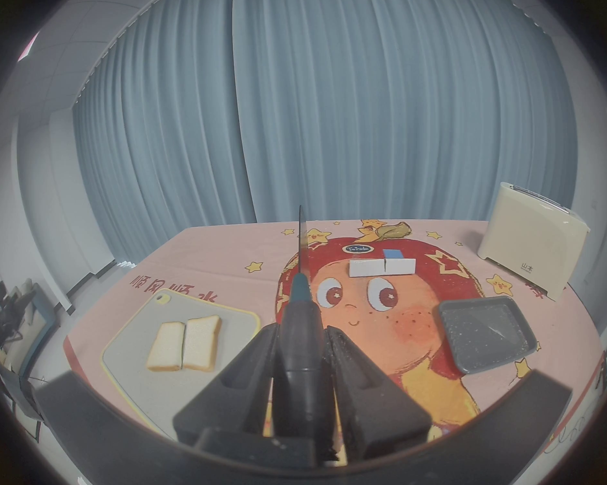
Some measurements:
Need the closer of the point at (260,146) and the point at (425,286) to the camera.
The point at (425,286).
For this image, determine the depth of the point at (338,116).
0.732m.
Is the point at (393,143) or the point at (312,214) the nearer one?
The point at (393,143).
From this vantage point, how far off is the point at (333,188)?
0.925m.
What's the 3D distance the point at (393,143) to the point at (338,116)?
0.315m.
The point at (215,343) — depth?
0.181m.
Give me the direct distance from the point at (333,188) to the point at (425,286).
0.792m.
